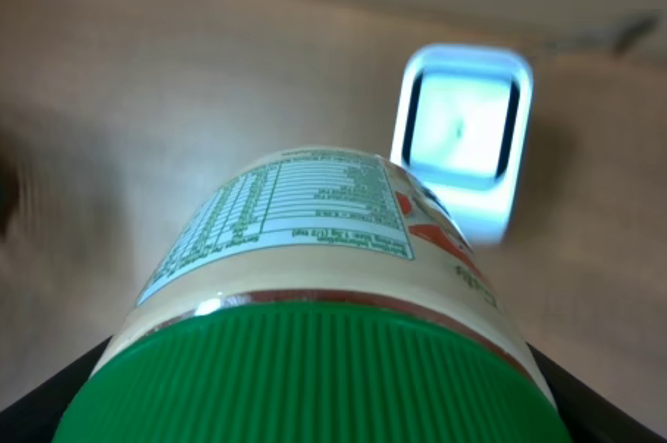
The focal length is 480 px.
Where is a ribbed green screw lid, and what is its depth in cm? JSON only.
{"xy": [310, 371], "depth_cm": 5.2}
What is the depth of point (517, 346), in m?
0.07
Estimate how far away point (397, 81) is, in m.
0.44
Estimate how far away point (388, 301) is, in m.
0.06
